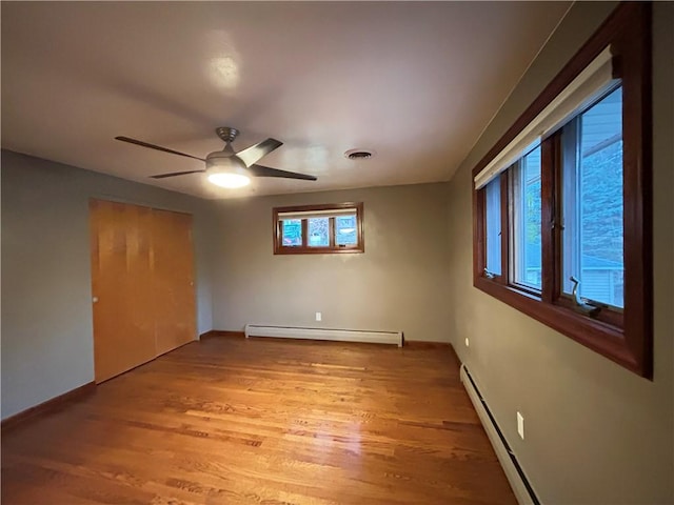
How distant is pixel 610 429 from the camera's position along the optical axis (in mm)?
959

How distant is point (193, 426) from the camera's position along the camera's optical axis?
231cm

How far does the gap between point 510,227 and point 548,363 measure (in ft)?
3.22

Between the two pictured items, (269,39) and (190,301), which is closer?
(269,39)

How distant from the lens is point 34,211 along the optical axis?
257 centimetres

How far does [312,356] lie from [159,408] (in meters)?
1.76

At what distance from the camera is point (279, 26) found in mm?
1145

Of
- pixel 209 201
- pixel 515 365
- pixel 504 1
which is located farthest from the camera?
pixel 209 201

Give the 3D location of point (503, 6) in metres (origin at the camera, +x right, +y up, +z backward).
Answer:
(0.61, 0.89, -1.07)

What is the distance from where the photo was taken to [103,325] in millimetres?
3223

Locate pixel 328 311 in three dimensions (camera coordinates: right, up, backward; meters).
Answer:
(-0.14, -0.90, -4.45)

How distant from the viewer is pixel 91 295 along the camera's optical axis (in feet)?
10.0

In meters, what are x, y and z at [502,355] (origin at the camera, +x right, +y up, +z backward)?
(1.10, -0.68, -1.96)

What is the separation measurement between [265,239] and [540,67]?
3983mm

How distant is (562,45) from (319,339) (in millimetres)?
4077

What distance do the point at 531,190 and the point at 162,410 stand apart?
10.8 ft

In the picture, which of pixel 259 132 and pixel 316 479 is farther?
pixel 259 132

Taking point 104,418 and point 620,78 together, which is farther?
point 104,418

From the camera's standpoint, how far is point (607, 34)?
90 cm

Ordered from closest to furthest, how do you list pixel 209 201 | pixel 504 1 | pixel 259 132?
pixel 504 1 → pixel 259 132 → pixel 209 201

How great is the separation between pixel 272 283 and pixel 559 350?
3956 mm

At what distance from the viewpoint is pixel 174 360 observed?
12.5ft

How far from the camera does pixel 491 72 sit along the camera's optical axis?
1476 mm
